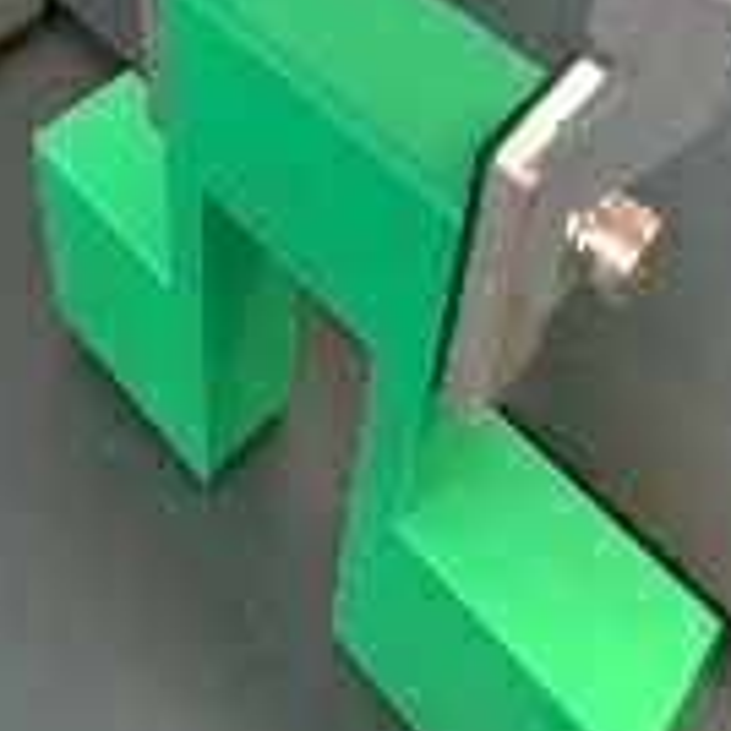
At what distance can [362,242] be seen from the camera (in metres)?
0.140

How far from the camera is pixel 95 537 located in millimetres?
201

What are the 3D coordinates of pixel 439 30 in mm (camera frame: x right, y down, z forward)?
(12, -43, 147)

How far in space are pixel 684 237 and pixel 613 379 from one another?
29 millimetres

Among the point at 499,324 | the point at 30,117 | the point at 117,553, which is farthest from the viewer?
the point at 30,117

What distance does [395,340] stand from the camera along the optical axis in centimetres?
14.5

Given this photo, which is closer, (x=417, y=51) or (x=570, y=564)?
(x=417, y=51)

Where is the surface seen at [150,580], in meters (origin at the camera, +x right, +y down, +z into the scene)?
(-0.051, 0.038, 0.197)

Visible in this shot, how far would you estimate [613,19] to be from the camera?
102mm

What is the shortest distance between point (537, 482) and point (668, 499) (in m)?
0.044

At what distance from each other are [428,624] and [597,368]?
0.231 feet

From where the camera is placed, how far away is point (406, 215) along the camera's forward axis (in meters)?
0.131

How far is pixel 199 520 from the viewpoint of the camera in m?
0.207

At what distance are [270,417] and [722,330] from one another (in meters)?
0.110

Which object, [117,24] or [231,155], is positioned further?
[117,24]

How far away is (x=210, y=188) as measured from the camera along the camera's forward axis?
0.542 ft

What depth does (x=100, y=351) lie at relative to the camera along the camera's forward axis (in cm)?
21.7

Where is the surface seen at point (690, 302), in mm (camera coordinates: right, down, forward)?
(75, -11, 208)

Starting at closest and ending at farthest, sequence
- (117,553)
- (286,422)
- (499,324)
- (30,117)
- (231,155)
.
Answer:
(499,324), (231,155), (117,553), (286,422), (30,117)

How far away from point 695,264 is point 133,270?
0.132 m

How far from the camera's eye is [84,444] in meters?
0.214

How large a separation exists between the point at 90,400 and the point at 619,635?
0.449ft
